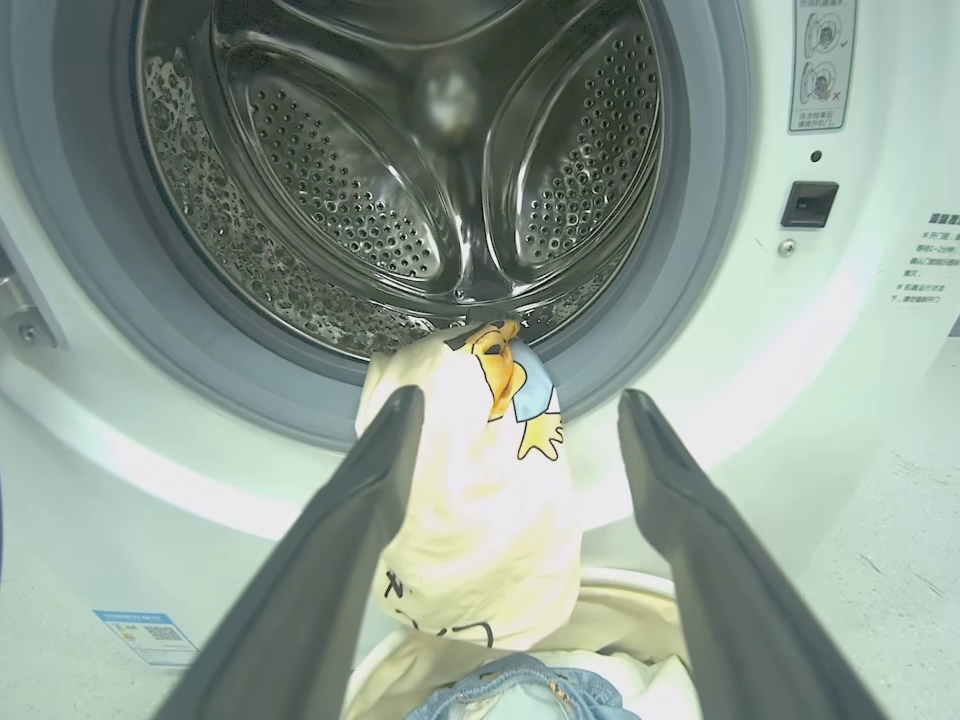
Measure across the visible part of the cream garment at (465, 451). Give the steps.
Actual size ~ 19.2 cm
Edge pixels: (453, 330), (485, 646)
Apparent size = sqrt((485 - 453)**2 + (646 - 330)**2) = 318 px
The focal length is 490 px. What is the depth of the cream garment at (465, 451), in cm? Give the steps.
Distance from the camera = focal length * actual size / apparent size = 490 * 19.2 / 318 = 29.6 cm
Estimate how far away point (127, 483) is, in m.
0.299
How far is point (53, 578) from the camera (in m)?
0.368
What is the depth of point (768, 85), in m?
0.205
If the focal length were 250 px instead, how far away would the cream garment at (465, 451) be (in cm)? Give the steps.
Distance from the camera = focal length * actual size / apparent size = 250 * 19.2 / 318 = 15.1 cm
